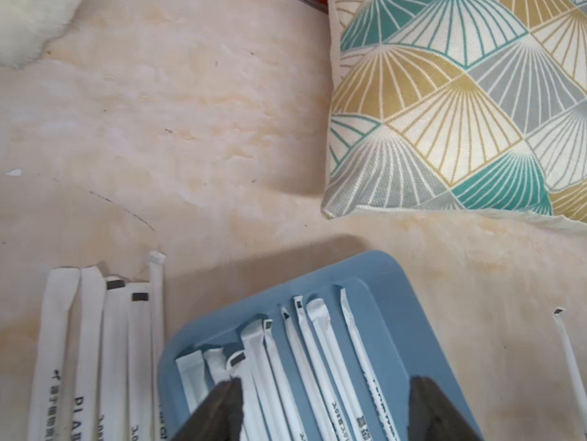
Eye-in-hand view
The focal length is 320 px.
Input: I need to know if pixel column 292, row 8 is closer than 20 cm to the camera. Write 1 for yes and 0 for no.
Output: 0
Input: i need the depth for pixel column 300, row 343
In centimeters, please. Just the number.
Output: 23.8
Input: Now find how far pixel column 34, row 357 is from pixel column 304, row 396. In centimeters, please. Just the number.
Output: 15.7
